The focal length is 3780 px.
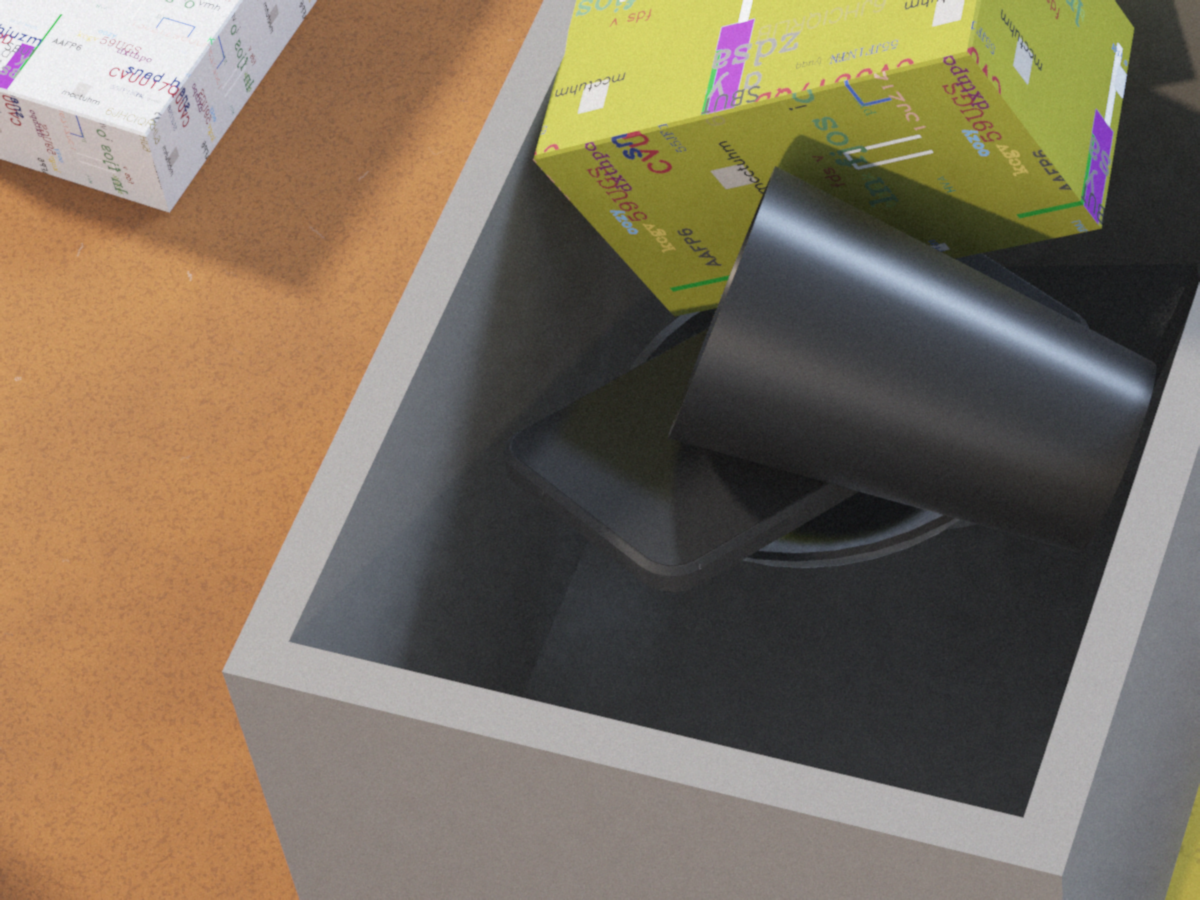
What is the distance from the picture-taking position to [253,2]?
120.0 centimetres

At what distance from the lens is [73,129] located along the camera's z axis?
1178 mm

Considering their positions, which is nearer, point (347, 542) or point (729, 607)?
point (347, 542)

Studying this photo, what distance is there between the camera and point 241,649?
2.882 ft

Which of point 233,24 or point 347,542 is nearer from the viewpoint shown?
point 347,542

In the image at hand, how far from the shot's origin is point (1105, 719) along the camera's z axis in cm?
84.1

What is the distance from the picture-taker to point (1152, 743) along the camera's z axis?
0.914 metres

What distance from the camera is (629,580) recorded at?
3.554ft

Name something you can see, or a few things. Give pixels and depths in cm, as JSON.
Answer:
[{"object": "cup", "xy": [910, 376], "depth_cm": 89.5}]

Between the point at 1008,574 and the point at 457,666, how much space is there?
16.9 cm

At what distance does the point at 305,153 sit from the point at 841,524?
0.295 m

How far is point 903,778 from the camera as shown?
103.4cm

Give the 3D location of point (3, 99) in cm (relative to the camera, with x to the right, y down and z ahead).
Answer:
(-18.7, -11.0, 118.4)

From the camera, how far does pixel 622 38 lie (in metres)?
0.971

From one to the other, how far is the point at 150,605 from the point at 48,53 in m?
0.195

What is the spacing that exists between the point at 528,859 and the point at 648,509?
9.2 centimetres

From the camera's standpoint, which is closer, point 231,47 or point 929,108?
point 929,108

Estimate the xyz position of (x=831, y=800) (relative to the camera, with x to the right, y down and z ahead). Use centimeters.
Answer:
(5.1, 7.8, 83.6)
